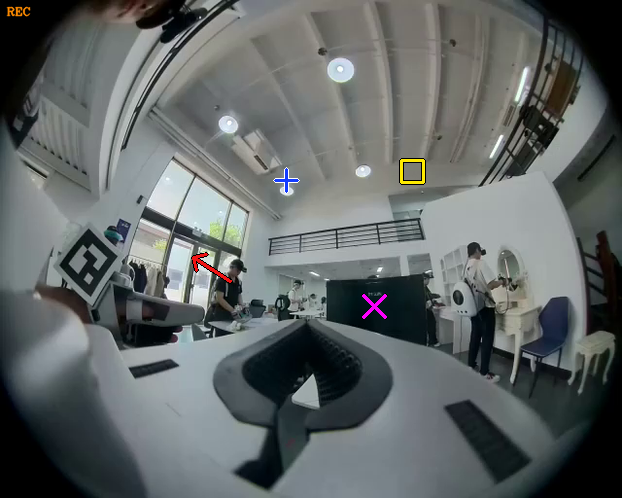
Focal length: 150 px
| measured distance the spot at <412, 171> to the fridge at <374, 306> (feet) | 22.0 |
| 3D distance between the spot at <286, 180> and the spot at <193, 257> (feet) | 14.6 |
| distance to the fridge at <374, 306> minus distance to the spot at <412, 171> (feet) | -14.2 |
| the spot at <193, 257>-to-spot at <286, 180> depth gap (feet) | 6.5 |
